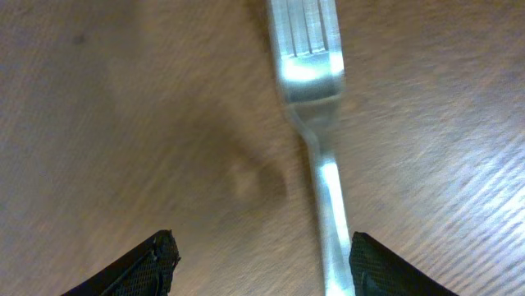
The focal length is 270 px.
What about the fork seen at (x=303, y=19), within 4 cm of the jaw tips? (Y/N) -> N
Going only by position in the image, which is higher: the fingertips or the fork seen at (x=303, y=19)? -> the fork seen at (x=303, y=19)
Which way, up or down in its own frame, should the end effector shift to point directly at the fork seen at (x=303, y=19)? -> up
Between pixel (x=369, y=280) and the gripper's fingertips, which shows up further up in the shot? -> the gripper's fingertips
